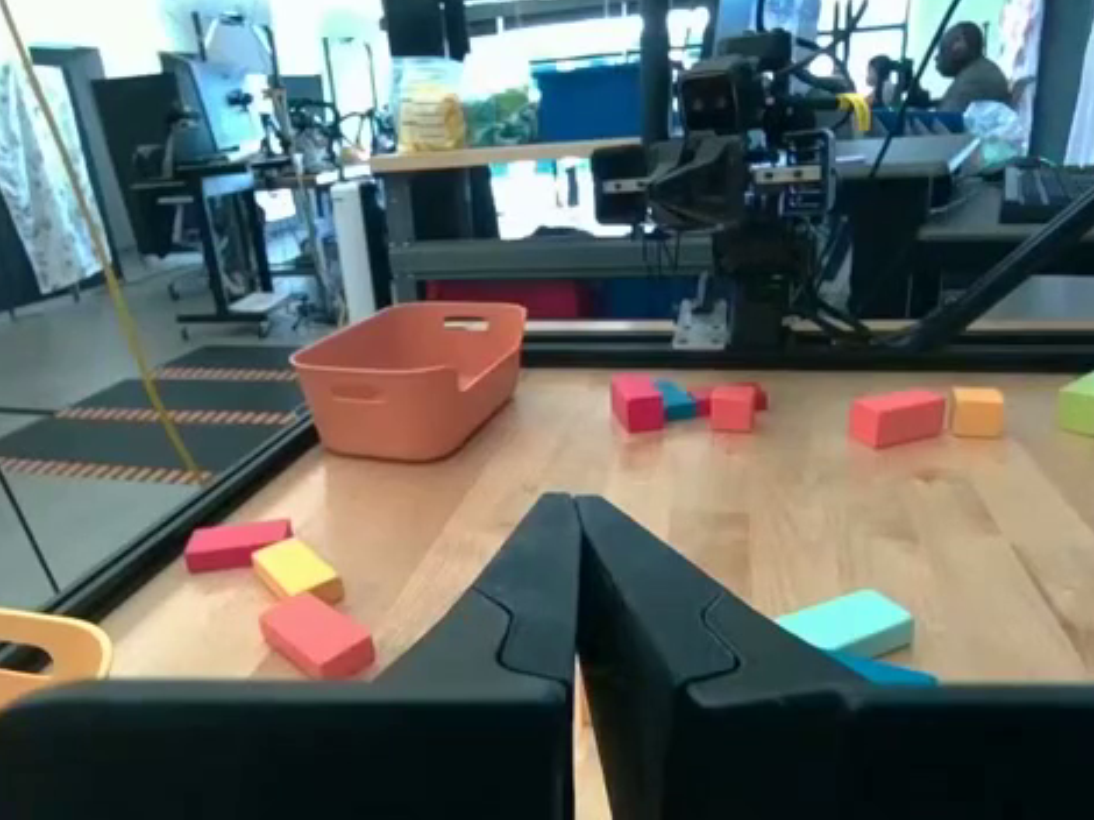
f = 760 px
The distance between the lens and the orange block located at (310, 632) is 15 inches.
The actual distance between the orange block located at (310, 632) and the small light-blue block located at (860, 625) is close to 10 inches.
